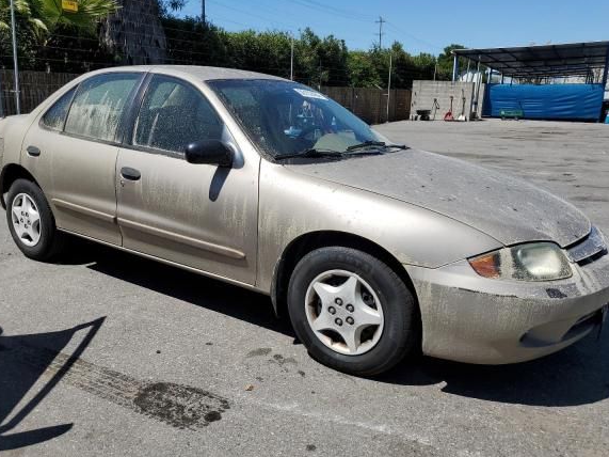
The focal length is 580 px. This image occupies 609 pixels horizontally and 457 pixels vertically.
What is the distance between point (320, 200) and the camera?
3115 millimetres

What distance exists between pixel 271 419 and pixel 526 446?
3.78 ft

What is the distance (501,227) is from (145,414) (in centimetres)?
194

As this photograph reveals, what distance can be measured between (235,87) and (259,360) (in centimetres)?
183

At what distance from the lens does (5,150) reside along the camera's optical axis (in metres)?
4.84

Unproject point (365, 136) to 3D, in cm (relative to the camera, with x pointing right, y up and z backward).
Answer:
(45, 68, -425)

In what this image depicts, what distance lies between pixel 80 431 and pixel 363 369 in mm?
1416

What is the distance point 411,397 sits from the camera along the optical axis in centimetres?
297

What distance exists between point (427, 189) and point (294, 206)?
0.73 metres

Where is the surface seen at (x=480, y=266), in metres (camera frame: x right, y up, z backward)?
(0.83, -0.18, -2.74)

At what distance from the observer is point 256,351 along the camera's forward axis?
3425 mm

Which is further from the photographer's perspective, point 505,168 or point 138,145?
point 505,168

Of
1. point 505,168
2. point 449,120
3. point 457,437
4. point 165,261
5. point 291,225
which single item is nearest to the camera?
point 457,437

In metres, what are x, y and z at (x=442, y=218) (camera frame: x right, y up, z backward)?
(0.67, 0.05, -2.85)

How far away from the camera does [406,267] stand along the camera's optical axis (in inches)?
112

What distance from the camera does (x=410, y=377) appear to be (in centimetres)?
318

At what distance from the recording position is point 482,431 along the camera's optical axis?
2690 mm

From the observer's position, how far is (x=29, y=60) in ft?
37.7

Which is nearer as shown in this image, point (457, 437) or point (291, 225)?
point (457, 437)

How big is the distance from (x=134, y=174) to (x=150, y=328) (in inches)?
40.3

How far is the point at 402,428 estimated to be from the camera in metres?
2.70

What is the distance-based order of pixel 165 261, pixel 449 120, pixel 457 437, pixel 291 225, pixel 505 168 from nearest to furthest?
1. pixel 457 437
2. pixel 291 225
3. pixel 165 261
4. pixel 505 168
5. pixel 449 120

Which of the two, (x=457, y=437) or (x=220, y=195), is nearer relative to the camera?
(x=457, y=437)
